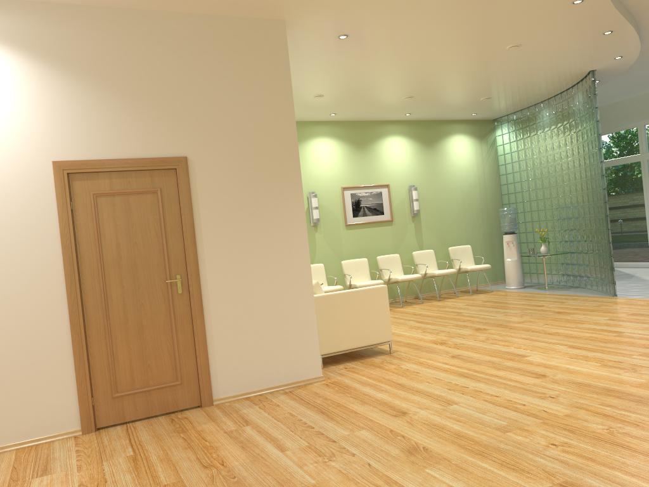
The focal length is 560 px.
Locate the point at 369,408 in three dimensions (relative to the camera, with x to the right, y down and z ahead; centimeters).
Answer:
(34, 125, 425)

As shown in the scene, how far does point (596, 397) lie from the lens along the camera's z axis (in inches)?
156

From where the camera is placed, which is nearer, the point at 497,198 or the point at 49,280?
the point at 49,280

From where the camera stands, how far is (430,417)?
391 cm

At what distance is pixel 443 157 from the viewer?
10943 mm

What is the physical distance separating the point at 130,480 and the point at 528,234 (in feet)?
30.5

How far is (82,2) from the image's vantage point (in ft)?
14.5

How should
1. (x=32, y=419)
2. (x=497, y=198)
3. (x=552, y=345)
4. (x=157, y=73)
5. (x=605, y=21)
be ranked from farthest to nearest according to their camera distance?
(x=497, y=198) → (x=605, y=21) → (x=552, y=345) → (x=157, y=73) → (x=32, y=419)

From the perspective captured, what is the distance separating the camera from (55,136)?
4.34m

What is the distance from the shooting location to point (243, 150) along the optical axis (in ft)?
16.3

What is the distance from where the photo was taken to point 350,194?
1005 centimetres

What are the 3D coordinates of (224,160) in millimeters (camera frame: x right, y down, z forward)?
(-874, -726, 4893)

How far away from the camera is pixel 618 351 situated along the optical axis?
5156mm

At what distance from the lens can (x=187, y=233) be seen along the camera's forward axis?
4.72 metres

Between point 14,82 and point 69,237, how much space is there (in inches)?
48.3

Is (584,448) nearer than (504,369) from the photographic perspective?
Yes

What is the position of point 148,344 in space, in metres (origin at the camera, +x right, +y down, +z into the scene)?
(-1.43, 0.82, 4.59)

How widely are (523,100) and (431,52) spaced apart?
4.00m

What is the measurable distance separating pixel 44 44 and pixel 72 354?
7.86 feet

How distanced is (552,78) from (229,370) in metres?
6.67

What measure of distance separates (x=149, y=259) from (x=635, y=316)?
18.4ft

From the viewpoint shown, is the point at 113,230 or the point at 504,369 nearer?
the point at 113,230

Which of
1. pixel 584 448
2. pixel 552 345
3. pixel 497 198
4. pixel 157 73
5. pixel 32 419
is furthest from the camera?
pixel 497 198
